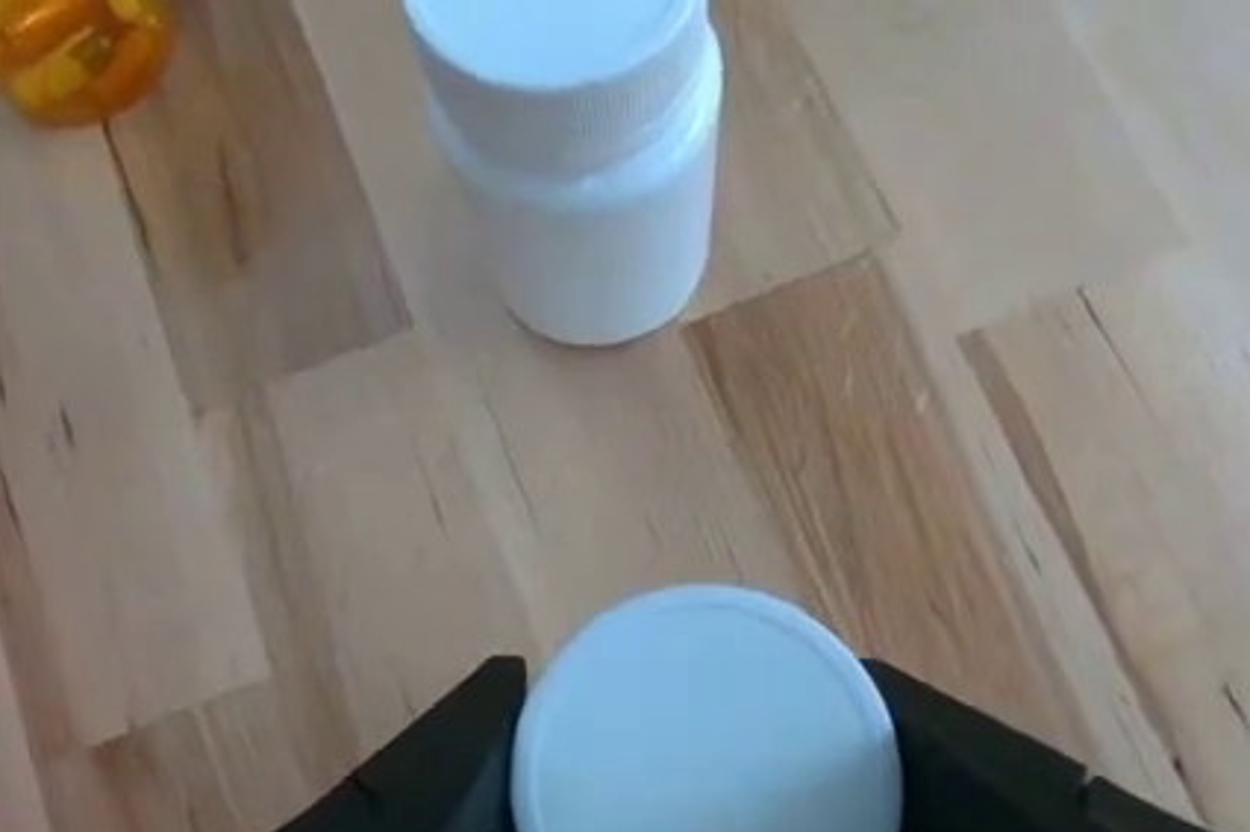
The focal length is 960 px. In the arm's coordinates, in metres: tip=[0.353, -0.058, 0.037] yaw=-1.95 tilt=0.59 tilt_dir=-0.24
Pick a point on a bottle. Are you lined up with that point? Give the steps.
Bottle: at (577, 83)
Going straight down, the gripper lands at: (704, 691)
Offset right in the picture ≈ -0.012 m
Offset up in the picture ≈ 0.063 m
Picture right, in the arm's axes = (cos(yaw), sin(yaw)) = (cos(-1.95), sin(-1.95)) = (-0.370, -0.929)
Picture up, in the arm's axes = (-sin(yaw), cos(yaw)) = (0.929, -0.370)
Move = offset right × picture right + offset up × picture up = -0.012 × (-0.370, -0.929) + 0.063 × (0.929, -0.370) = (0.063, -0.012) m
Target = tip + move = (0.353, -0.058) + (0.063, -0.012) = (0.416, -0.070) m
Distance to move = √(0.063² + (-0.012)²) = 0.064 m
Lined up (within 0.02 m)? 0.064 ≥ 0.02, so no
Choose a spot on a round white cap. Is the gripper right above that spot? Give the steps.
Round white cap: at (707, 765)
Going straight down, the gripper lands at: (704, 691)
Offset right in the picture ≈ 0.000 m
Offset up in the picture ≈ -0.008 m
Picture right, in the arm's axes = (cos(yaw), sin(yaw)) = (cos(-1.95), sin(-1.95)) = (-0.370, -0.929)
Picture up, in the arm's axes = (-sin(yaw), cos(yaw)) = (0.929, -0.370)
Move = offset right × picture right + offset up × picture up = 0.000 × (-0.370, -0.929) + (-0.008) × (0.929, -0.370) = (-0.007, 0.003) m
Target = tip + move = (0.353, -0.058) + (-0.007, 0.003) = (0.346, -0.055) m
Distance to move = √((-0.007)² + 0.003²) = 0.008 m
Lined up (within 0.02 m)? 0.008 < 0.02, so yes
